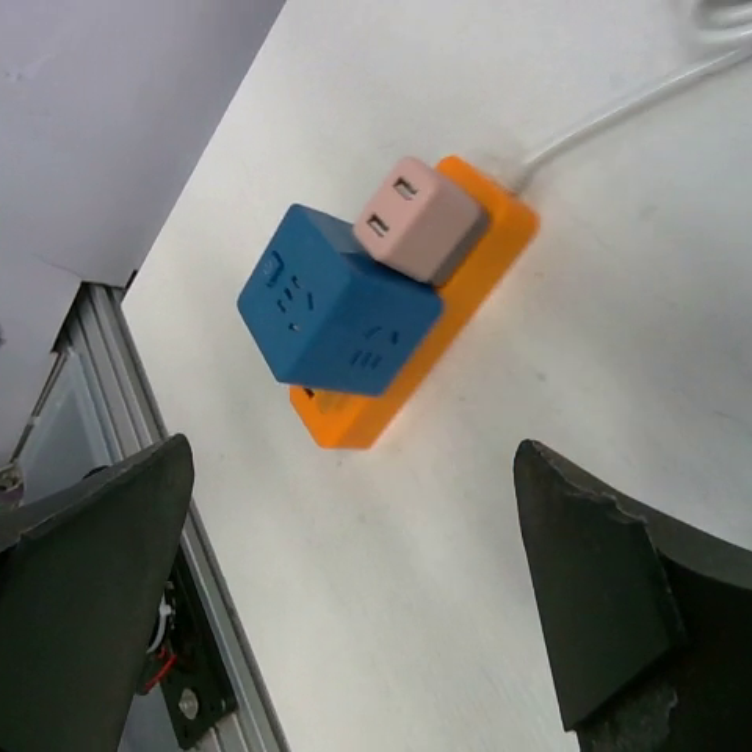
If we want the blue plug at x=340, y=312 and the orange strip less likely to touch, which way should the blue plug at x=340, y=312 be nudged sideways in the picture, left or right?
left
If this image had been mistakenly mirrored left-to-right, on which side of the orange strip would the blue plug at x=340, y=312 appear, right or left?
right
